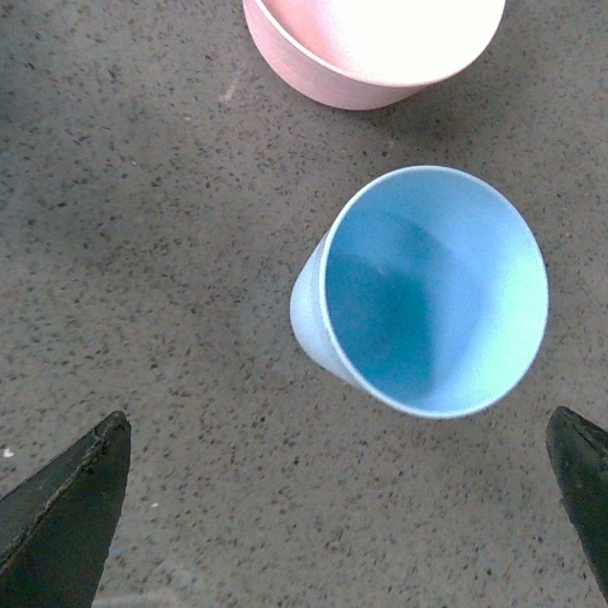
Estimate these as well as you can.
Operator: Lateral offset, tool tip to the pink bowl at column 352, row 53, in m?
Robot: 0.02 meters right
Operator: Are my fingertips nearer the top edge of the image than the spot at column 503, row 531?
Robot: yes
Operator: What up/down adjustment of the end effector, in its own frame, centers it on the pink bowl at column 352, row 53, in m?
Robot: 0.06 meters up
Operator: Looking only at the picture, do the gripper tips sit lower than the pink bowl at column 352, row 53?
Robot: yes
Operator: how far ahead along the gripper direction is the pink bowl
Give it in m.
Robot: 0.20 meters
